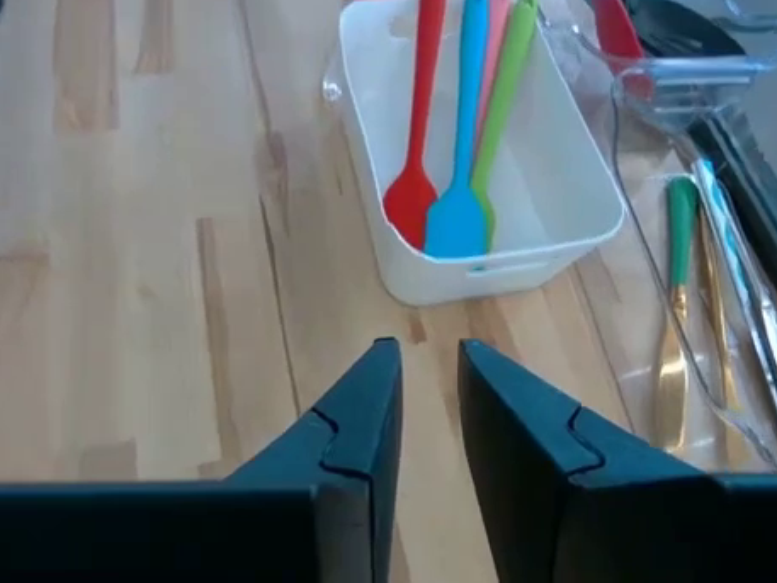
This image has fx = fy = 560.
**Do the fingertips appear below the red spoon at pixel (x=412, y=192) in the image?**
yes

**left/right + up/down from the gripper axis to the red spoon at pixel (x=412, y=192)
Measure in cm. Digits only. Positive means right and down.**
0.4, 2.3

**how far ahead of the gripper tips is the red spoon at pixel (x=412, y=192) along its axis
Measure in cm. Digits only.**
25.8

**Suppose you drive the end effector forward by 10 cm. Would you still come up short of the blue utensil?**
yes

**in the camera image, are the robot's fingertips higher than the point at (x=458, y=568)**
yes

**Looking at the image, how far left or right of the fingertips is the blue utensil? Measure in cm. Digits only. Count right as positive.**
3.2

